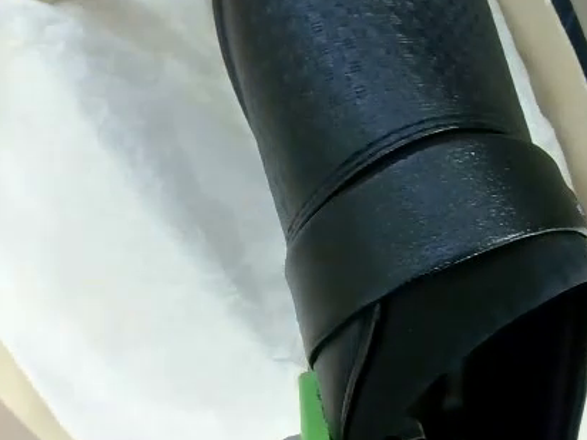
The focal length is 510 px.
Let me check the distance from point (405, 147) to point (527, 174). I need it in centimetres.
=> About 2.5 centimetres, straight-line.
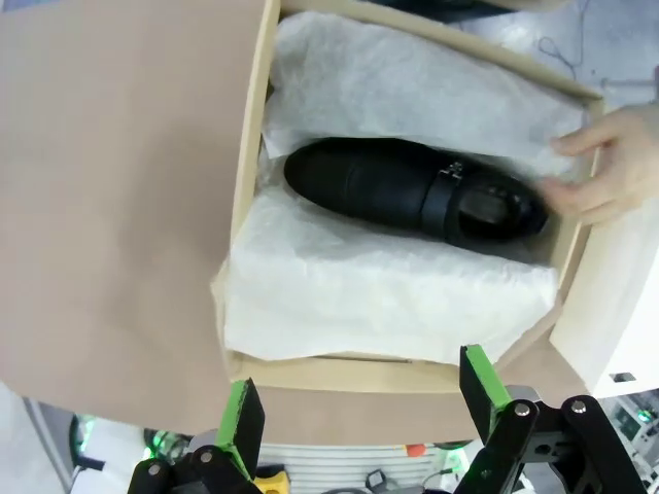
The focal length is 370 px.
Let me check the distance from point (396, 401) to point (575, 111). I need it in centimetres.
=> About 45.6 centimetres, straight-line.
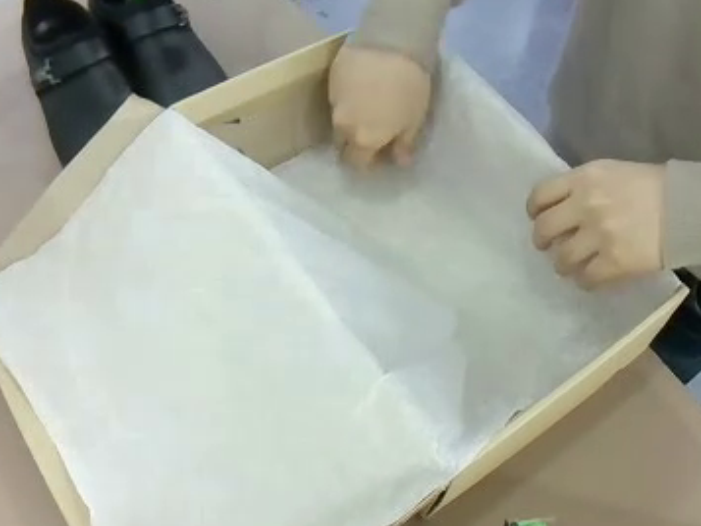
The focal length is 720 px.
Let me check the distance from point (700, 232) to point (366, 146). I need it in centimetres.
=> About 25.1 centimetres, straight-line.
